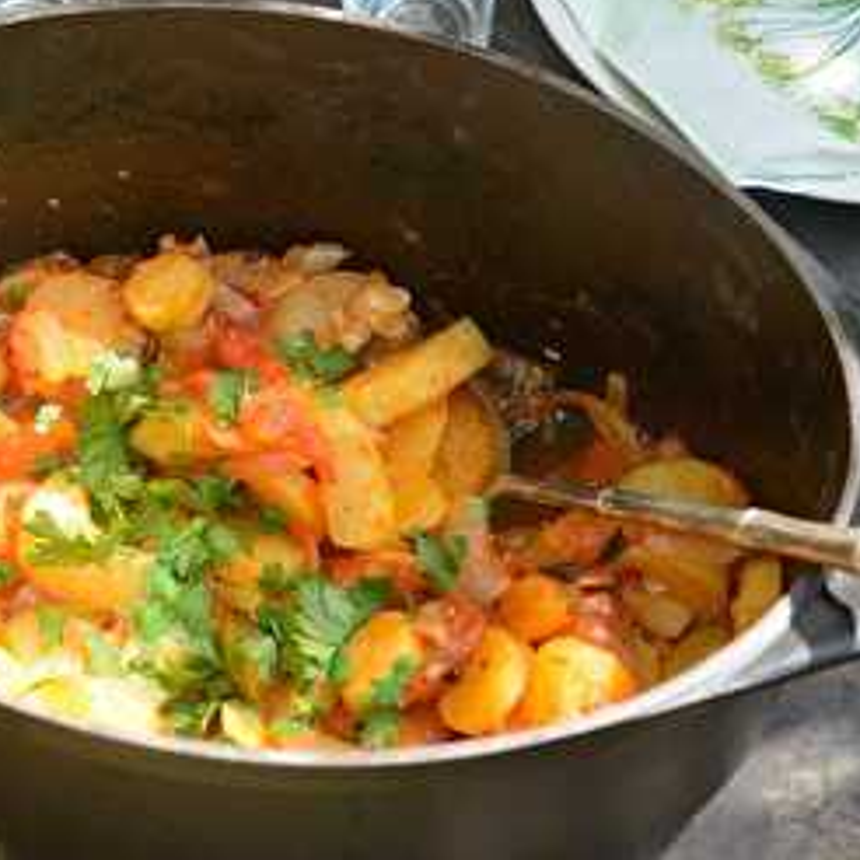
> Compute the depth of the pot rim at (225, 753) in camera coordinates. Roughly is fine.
About 85 centimeters
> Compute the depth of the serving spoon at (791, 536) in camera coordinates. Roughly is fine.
About 90 centimeters
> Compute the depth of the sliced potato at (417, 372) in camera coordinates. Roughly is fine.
About 102 centimeters
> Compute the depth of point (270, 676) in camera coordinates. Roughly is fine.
About 95 centimeters
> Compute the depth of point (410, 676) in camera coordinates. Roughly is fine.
About 95 centimeters
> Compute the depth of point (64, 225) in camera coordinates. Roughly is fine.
About 108 centimeters
